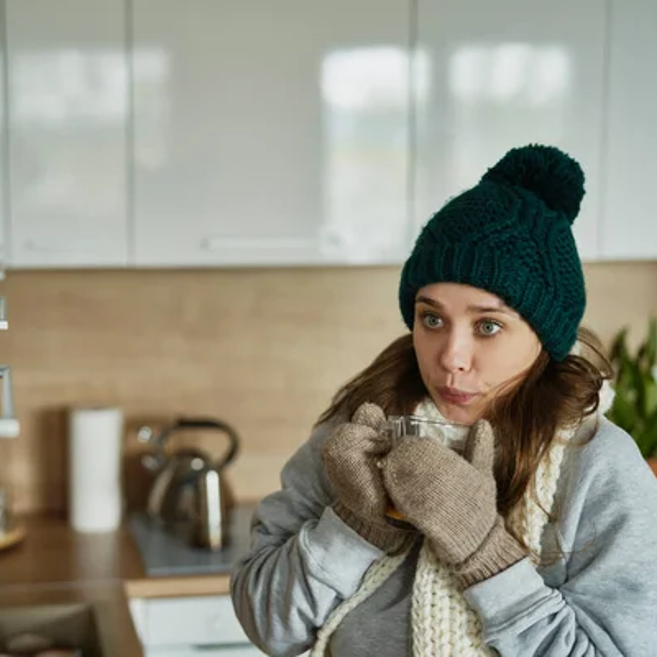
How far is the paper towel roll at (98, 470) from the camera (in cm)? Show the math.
Endpoints: (96, 408), (94, 533)
Physical size ~ 27.5 cm
Size in pixels = sqrt((96 - 94)**2 + (533 - 408)**2) = 125 px
Focal length ~ 1090 px
Distance = focal length * physical size / size in pixels = 1090 * 27.5 / 125 = 239.8 cm
